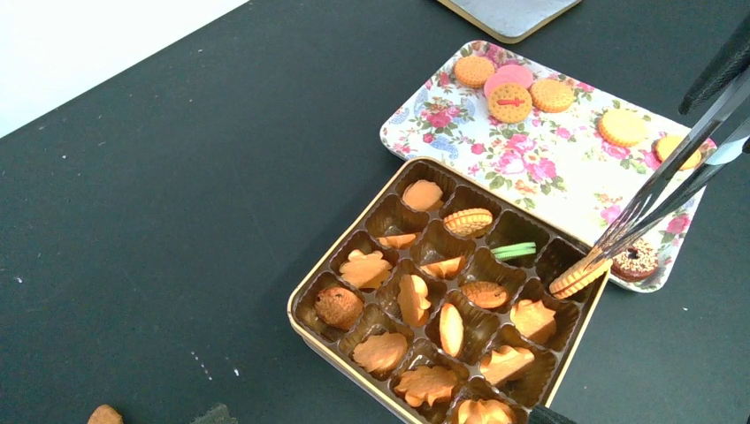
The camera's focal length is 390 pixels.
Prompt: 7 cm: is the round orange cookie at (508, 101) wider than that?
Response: No

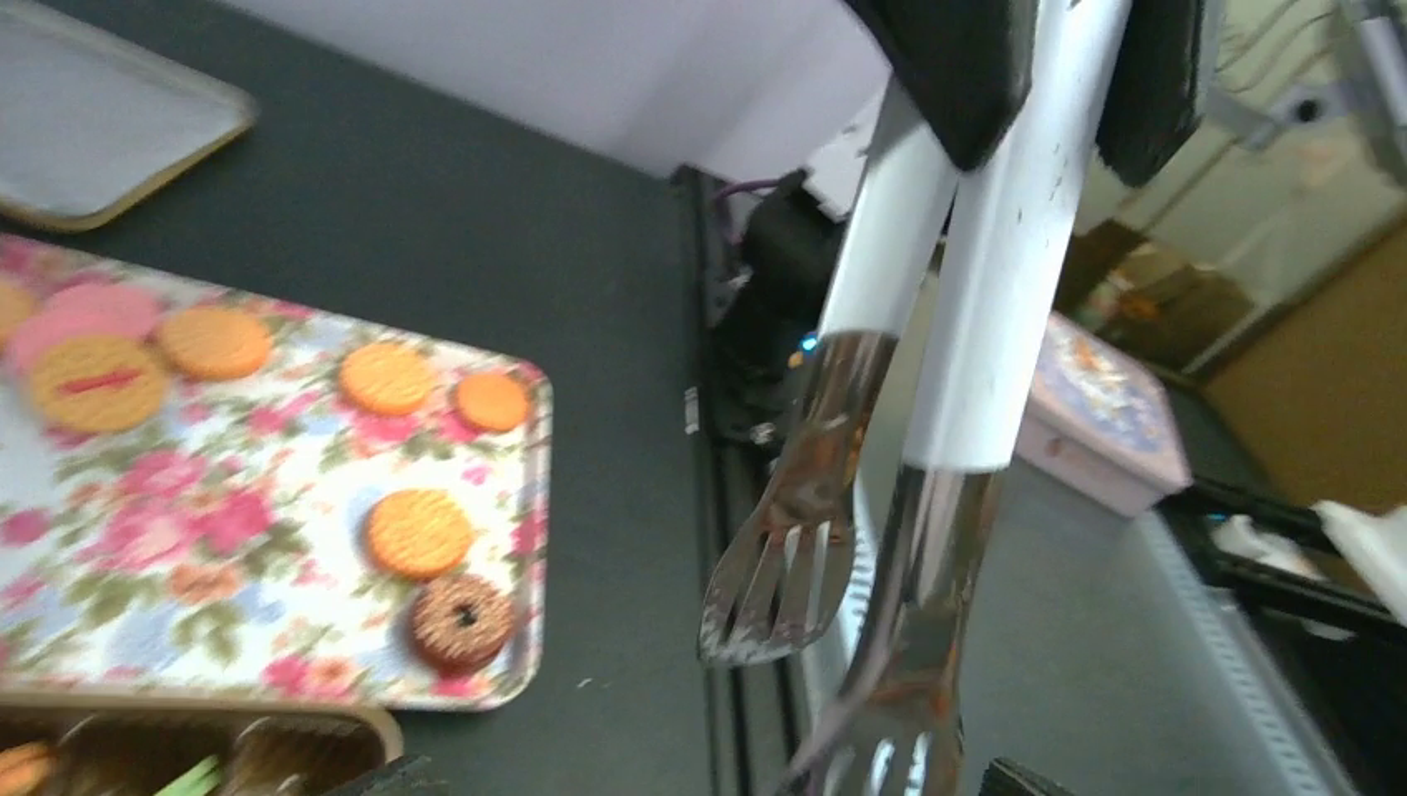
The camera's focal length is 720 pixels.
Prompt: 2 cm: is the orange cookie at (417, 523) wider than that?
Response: Yes

